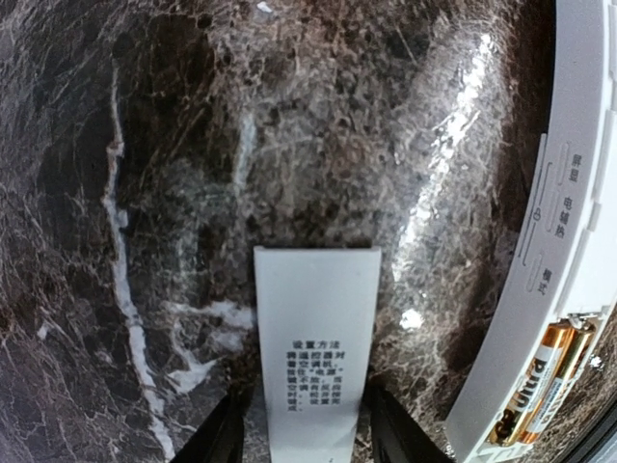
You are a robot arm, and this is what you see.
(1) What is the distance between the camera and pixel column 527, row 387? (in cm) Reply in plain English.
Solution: Somewhere near 6.6 cm.
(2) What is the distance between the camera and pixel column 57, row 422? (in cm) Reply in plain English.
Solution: Somewhere near 10.2 cm.
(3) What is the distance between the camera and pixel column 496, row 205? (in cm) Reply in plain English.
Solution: Somewhere near 7.5 cm.
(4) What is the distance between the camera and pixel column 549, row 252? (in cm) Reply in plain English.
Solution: Somewhere near 6.2 cm.
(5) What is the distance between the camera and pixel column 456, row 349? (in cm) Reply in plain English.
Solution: Somewhere near 8.8 cm.
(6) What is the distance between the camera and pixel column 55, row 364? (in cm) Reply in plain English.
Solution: Somewhere near 9.1 cm.
